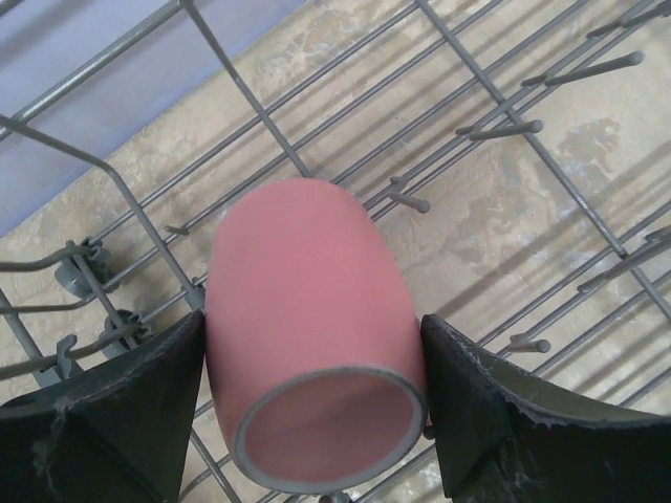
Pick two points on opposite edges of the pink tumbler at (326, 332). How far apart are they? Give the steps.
Physical size ≈ 6.4 cm
Edges: (207, 353), (415, 318)
Size in pixels = √((415 - 207)² + (353 - 318)²) = 211 px
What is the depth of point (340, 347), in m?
0.102
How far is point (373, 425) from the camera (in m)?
0.120
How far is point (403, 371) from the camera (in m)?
0.107
